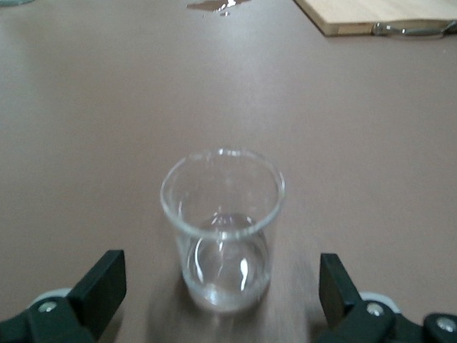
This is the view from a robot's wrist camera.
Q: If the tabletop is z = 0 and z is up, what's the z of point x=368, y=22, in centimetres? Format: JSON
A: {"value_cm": 1.5}
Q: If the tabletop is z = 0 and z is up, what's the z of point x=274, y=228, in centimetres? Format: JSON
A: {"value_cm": 0.0}
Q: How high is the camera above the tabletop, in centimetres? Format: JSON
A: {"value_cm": 15.5}
